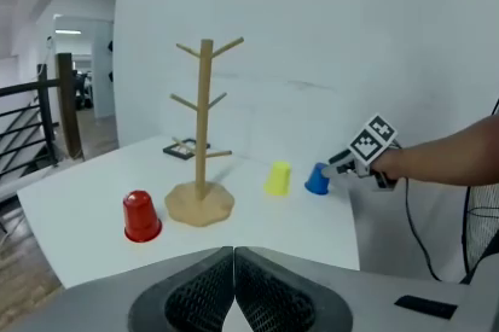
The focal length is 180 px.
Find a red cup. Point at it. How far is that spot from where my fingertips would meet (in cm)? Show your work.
Where the fingertips would meet: pixel (240, 242), depth ≈ 11.0 cm
Red cup: pixel (140, 215), depth ≈ 29.0 cm
Ahead = object depth - fingertip depth = 29.0 - 11.0 = 18.0 cm
Right of the fingertips ≈ -15.8 cm
Down from the fingertips ≈ 4.5 cm
Distance = √(ahead² + right² + down²) = √(18.0² + (-15.8)² + 4.5²) = 24.4 cm
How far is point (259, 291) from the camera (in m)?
0.082
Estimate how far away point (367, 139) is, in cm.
32.0
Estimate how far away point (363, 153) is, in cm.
33.5
